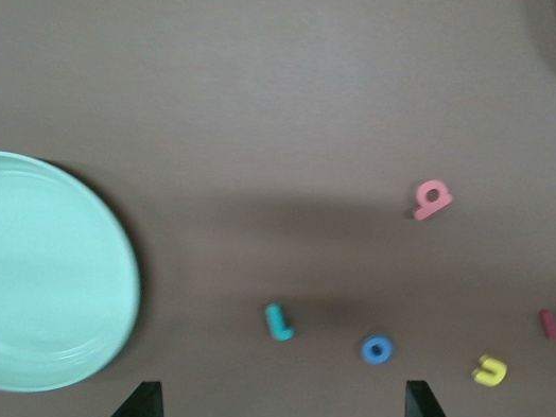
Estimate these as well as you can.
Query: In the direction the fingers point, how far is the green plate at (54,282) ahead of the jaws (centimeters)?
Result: 17.9 centimeters in the pointing direction.
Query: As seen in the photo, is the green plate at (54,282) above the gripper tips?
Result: Yes.
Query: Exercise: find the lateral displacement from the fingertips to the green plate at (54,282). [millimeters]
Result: About 205 millimeters to the left, I think.
